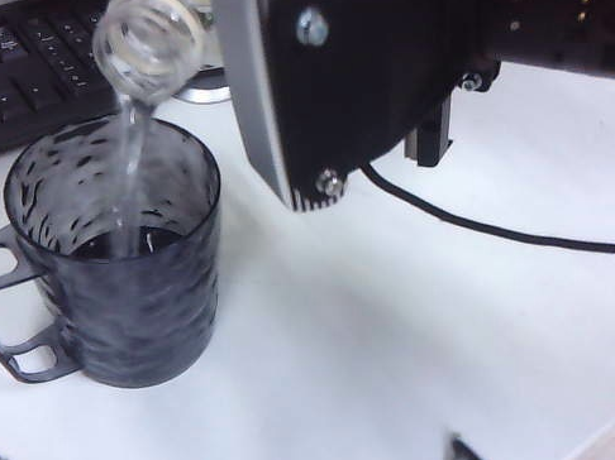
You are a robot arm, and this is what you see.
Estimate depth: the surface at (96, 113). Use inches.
14.0
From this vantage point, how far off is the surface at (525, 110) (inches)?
16.9
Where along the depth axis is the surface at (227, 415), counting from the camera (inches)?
10.0
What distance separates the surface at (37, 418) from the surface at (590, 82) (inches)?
17.7
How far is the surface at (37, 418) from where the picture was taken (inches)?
9.6
